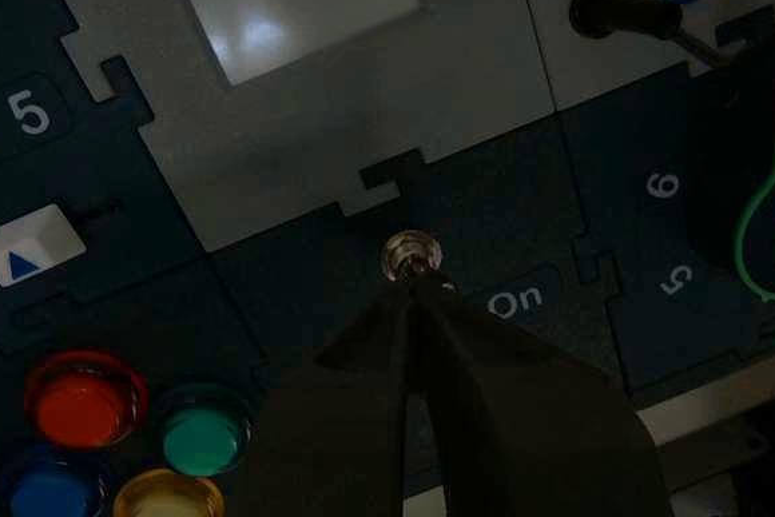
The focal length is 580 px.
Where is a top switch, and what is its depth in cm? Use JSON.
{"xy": [410, 255], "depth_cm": 14.8}
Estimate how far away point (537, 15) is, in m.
0.136
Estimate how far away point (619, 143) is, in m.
0.151
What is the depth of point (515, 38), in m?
0.138
